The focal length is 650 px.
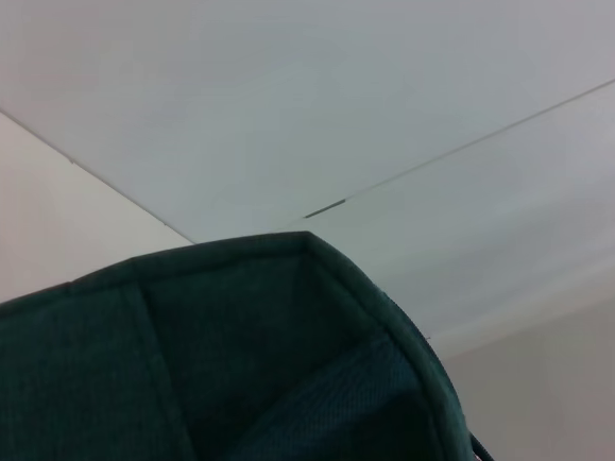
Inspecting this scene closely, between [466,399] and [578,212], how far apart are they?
649mm

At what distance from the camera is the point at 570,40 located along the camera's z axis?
1.562 feet

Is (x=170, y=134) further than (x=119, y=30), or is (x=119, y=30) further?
(x=170, y=134)

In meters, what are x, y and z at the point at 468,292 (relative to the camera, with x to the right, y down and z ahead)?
(0.248, 0.096, 1.003)

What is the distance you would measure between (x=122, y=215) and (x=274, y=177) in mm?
127

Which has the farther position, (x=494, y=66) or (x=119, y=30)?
(x=494, y=66)

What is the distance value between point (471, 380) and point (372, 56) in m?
1.063

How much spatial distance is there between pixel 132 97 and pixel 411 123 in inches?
8.84

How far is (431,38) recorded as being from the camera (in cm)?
42.9

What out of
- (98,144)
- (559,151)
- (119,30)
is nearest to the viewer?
(119,30)

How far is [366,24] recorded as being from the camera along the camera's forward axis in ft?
1.311

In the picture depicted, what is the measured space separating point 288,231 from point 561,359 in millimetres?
898

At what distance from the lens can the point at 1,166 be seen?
1.164 ft

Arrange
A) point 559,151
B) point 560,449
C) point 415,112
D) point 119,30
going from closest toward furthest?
point 119,30
point 415,112
point 559,151
point 560,449

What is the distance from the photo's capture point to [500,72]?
488 millimetres

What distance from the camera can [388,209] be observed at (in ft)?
2.139

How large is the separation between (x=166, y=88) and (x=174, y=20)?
5.6cm

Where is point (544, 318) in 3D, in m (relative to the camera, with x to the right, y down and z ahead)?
(0.474, 0.176, 1.316)

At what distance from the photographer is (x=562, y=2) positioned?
1.424ft

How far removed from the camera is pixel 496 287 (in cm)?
101.6

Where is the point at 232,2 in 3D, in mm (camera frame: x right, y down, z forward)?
(-41, -124, 354)

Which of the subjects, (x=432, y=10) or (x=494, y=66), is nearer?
(x=432, y=10)

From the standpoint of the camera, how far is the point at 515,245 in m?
0.862
